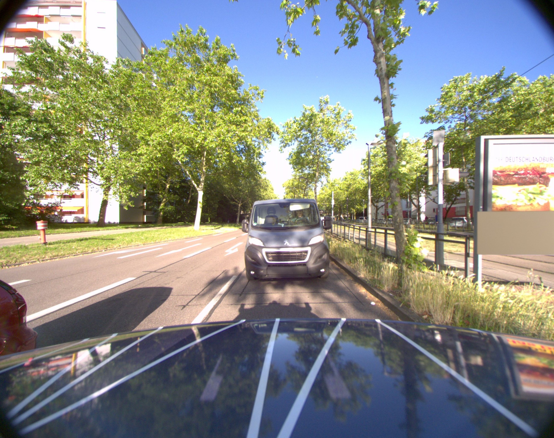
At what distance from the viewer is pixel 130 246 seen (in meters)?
12.3

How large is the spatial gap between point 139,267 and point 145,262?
0.88 meters

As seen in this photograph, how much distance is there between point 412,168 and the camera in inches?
165

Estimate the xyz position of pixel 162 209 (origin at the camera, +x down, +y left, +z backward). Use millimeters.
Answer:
(-1888, 18814, -31817)

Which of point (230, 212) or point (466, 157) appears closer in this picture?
point (466, 157)

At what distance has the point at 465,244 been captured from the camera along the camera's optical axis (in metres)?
3.67

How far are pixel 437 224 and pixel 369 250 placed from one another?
255 centimetres

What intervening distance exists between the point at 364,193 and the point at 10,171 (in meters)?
47.6

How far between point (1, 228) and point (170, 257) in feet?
45.5

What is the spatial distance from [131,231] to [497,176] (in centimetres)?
2383

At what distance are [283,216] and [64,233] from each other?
19.3m

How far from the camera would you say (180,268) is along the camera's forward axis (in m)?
7.26

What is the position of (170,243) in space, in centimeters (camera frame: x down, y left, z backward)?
(170, 838, -1518)

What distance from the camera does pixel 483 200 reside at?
10.5 ft

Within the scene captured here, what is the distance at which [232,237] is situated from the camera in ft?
61.6

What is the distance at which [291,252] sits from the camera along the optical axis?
166 inches

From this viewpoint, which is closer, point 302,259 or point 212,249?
point 302,259

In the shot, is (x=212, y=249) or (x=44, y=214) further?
(x=44, y=214)

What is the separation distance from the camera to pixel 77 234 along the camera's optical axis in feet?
51.0

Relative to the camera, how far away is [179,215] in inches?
1478

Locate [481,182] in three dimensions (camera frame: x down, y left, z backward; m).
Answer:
(-0.64, -3.36, -3.22)

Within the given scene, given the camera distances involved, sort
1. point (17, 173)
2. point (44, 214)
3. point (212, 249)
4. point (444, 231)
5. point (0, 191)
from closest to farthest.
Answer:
1. point (444, 231)
2. point (212, 249)
3. point (0, 191)
4. point (17, 173)
5. point (44, 214)

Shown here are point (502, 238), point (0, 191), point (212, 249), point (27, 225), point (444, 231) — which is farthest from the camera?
point (27, 225)
